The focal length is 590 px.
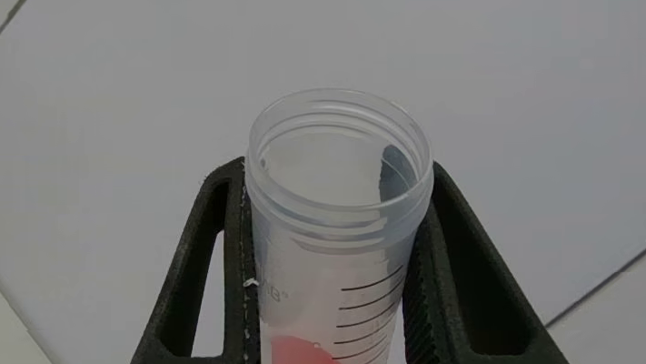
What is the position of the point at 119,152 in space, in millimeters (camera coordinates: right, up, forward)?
(-143, 21, 405)

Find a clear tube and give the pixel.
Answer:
(335,266)

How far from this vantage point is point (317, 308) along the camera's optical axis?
109mm

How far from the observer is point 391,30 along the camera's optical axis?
35.9cm

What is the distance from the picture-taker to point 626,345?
334mm

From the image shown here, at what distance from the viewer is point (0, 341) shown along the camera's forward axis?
39.5 centimetres

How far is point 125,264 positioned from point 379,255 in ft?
1.12

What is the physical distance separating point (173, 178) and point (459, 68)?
195 millimetres

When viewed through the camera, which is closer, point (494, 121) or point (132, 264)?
point (494, 121)

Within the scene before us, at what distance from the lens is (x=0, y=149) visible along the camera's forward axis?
1.411 ft

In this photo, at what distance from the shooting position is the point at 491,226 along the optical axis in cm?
34.8

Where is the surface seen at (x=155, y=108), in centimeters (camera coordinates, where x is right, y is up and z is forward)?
(-11.4, 5.0, 39.7)

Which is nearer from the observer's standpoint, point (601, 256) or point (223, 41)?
point (601, 256)

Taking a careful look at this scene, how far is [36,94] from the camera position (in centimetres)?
42.0

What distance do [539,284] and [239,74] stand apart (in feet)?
0.72

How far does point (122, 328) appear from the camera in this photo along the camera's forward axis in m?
0.41

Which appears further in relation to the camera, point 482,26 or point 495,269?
point 482,26
